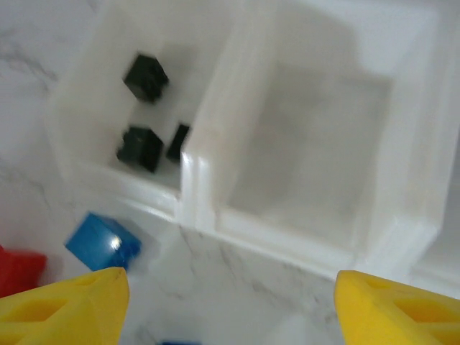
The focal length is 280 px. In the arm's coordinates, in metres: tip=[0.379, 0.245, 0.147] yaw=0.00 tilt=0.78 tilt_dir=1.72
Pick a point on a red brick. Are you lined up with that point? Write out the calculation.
Red brick: pixel (18, 269)
Going straight down, the gripper lands at: (257, 278)
Offset right in the image: about -0.183 m
Offset up in the image: about 0.005 m
Image right, in the arm's axes = (cos(yaw), sin(yaw)) = (cos(0.00), sin(0.00)) = (1.000, 0.000)
Image up, in the arm's axes = (-sin(yaw), cos(yaw)) = (0.000, 1.000)
Move = offset right * image right + offset up * image up = -0.183 * (1.000, 0.000) + 0.005 * (0.000, 1.000) = (-0.183, 0.005) m
Goal = tip + move = (0.379, 0.245) + (-0.183, 0.005) = (0.196, 0.250) m
Distance to move = sqrt((-0.183)^2 + 0.005^2) = 0.183 m
Lined up (within 0.02 m)? 0.183 >= 0.02, so no
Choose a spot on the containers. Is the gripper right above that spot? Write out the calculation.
Containers: pixel (195, 188)
Going straight down, the gripper lands at: (257, 278)
Offset right in the image: about -0.033 m
Offset up in the image: about 0.055 m
Image right, in the arm's axes = (cos(yaw), sin(yaw)) = (cos(0.00), sin(0.00)) = (1.000, 0.000)
Image up, in the arm's axes = (-sin(yaw), cos(yaw)) = (0.000, 1.000)
Move = offset right * image right + offset up * image up = -0.033 * (1.000, 0.000) + 0.055 * (0.000, 1.000) = (-0.033, 0.055) m
Goal = tip + move = (0.379, 0.245) + (-0.033, 0.055) = (0.346, 0.300) m
Distance to move = sqrt((-0.033)^2 + 0.055^2) = 0.064 m
Lined up (within 0.02 m)? 0.064 >= 0.02, so no
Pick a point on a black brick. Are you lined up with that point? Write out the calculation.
Black brick: pixel (178, 141)
Going straight down, the gripper lands at: (257, 278)
Offset right in the image: about -0.058 m
Offset up in the image: about 0.105 m
Image right, in the arm's axes = (cos(yaw), sin(yaw)) = (cos(0.00), sin(0.00)) = (1.000, 0.000)
Image up, in the arm's axes = (-sin(yaw), cos(yaw)) = (0.000, 1.000)
Move = offset right * image right + offset up * image up = -0.058 * (1.000, 0.000) + 0.105 * (0.000, 1.000) = (-0.058, 0.105) m
Goal = tip + move = (0.379, 0.245) + (-0.058, 0.105) = (0.321, 0.350) m
Distance to move = sqrt((-0.058)^2 + 0.105^2) = 0.120 m
Lined up (within 0.02 m)? 0.120 >= 0.02, so no
